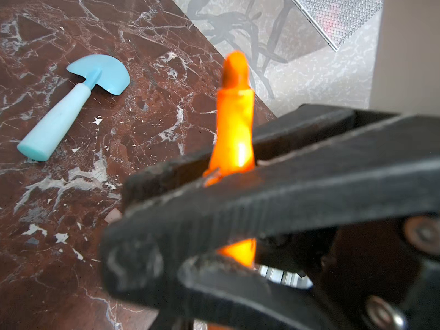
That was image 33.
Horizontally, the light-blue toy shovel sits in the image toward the left.
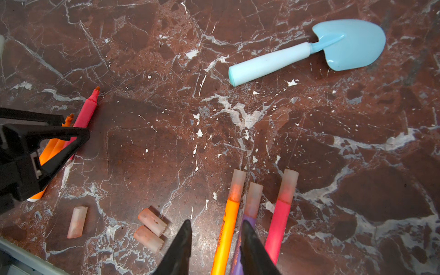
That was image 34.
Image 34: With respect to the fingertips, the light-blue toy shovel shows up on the right side of the frame.
